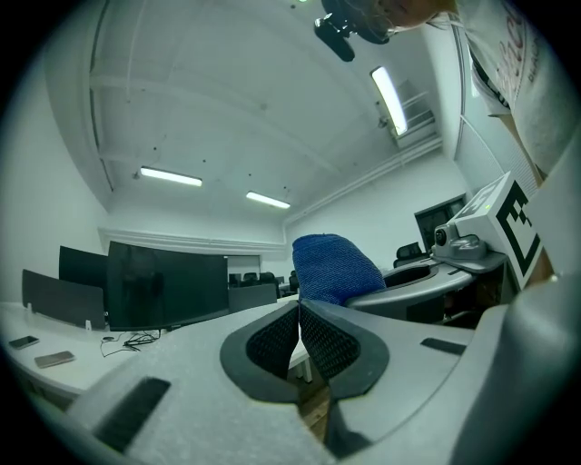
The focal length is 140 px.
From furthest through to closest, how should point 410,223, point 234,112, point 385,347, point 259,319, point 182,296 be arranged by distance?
1. point 410,223
2. point 234,112
3. point 182,296
4. point 259,319
5. point 385,347

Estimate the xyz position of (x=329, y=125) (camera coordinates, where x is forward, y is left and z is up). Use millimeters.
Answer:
(2090, -652, 1951)

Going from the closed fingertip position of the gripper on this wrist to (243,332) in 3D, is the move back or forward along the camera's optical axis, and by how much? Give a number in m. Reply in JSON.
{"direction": "back", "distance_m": 0.049}

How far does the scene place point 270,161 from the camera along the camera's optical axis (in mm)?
2735

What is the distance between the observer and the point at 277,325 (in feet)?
0.253

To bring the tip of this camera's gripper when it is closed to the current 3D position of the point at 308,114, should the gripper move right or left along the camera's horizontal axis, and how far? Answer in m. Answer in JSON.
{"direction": "right", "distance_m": 0.227}

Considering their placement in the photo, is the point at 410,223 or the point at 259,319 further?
the point at 410,223

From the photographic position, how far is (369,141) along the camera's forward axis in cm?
240.1

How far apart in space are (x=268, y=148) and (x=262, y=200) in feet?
3.737

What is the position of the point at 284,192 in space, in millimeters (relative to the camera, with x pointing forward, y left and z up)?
(3775, 267, 1149)

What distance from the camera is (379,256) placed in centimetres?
257.7

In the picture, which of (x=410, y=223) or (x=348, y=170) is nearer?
(x=410, y=223)

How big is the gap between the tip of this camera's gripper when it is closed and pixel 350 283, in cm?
4.7

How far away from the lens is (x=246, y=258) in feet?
13.176

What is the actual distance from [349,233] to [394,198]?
1.254 m

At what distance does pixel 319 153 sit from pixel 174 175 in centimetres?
283.5

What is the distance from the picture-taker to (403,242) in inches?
90.49

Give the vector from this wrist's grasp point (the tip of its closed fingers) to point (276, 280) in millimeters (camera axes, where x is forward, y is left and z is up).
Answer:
(2543, 361, -898)

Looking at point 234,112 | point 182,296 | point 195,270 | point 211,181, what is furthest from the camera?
point 211,181

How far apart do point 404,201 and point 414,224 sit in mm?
524

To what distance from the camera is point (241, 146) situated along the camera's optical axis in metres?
2.278

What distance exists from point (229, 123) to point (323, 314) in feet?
9.077

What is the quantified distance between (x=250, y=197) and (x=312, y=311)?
3094mm

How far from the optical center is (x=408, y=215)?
7.472 ft

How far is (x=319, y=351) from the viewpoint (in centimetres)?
7.7

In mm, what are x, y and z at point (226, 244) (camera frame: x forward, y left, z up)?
(3341, 1750, -312)

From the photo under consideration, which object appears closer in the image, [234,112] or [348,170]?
[234,112]
